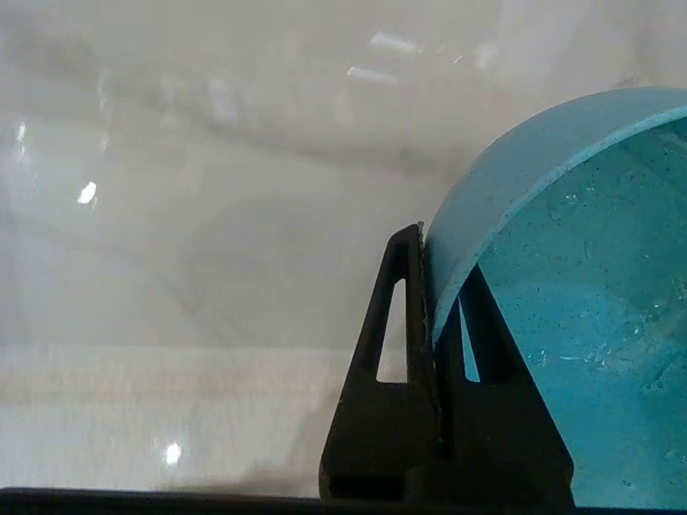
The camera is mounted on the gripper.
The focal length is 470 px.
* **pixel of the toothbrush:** Toothbrush not found.
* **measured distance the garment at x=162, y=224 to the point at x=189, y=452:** Not in frame.
* **distance from the point at x=97, y=467 to the point at x=615, y=442:** 40.0 cm.
